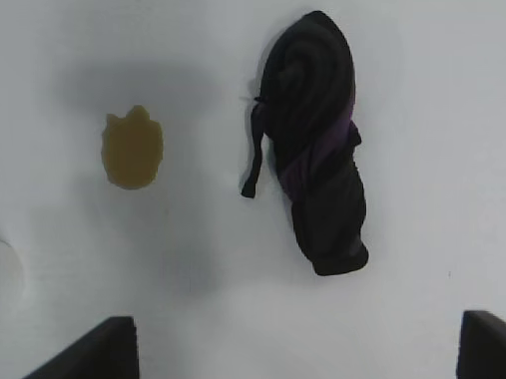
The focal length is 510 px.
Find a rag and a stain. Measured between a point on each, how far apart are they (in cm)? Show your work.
Rag: at (318, 162), depth ≈ 24.9 cm
Stain: at (132, 148), depth ≈ 29.8 cm
Difference in the image plane ≈ 10.6 cm
Depth difference = 29.8 - 24.9 = 4.9 cm
Total distance = √(difference in the image plane² + depth difference²) = √(10.6² + 4.9²) = 11.7 cm
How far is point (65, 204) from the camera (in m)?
0.309
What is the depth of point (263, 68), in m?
0.259
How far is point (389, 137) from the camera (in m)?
0.263
